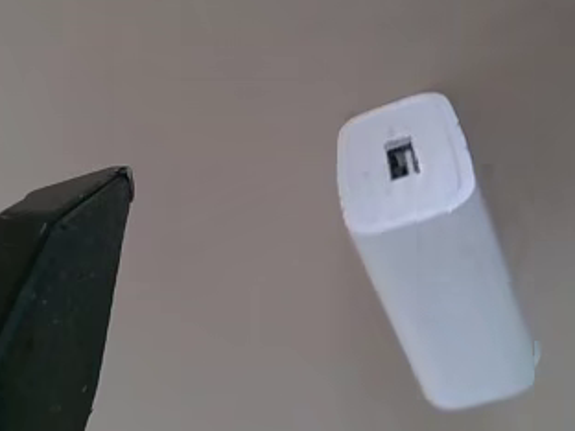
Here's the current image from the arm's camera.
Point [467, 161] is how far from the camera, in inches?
4.3

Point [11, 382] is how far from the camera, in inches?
2.6

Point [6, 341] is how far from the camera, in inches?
2.6

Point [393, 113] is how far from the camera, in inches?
4.8

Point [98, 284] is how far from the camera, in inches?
3.6

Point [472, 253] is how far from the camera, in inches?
4.2

